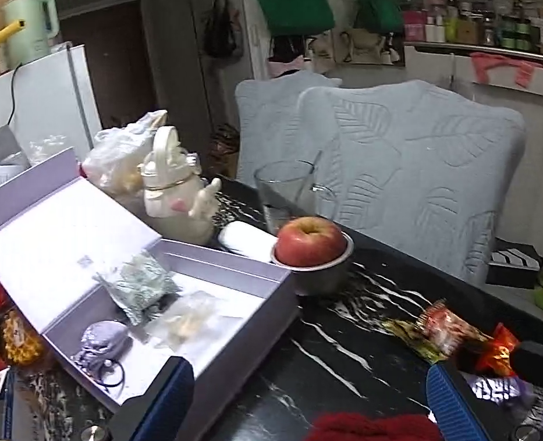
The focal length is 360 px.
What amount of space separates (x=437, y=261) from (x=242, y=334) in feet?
1.208

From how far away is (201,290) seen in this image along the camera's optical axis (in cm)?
42.4

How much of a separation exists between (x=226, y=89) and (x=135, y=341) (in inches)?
95.34

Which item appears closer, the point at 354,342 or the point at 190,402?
the point at 190,402

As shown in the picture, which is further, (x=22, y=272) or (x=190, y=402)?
(x=22, y=272)

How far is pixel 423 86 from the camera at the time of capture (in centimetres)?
58.3

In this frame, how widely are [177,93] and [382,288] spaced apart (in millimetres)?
3583

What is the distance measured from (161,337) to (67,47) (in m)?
1.026

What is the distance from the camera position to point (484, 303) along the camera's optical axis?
0.355m

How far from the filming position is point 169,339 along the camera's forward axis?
37.5 cm

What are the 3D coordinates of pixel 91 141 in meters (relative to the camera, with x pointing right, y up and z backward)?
(-0.587, 0.268, -1.040)

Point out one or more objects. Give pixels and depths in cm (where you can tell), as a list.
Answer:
- green-patterned packet (142,285): 41.5 cm
- bowl (317,273): 38.5 cm
- clear packet (192,322)
- apple (311,241): 38.5 cm
- open lilac box (215,278): 46.4 cm
- lilac pouch (104,340): 35.9 cm

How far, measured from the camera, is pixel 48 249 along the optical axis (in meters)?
0.433

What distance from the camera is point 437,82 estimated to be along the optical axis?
59.99 inches

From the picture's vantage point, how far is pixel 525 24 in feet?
3.530

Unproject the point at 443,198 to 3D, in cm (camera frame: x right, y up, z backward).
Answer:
(27.1, 4.0, -52.2)

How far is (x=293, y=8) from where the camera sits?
178.4 centimetres

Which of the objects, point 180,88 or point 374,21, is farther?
point 180,88
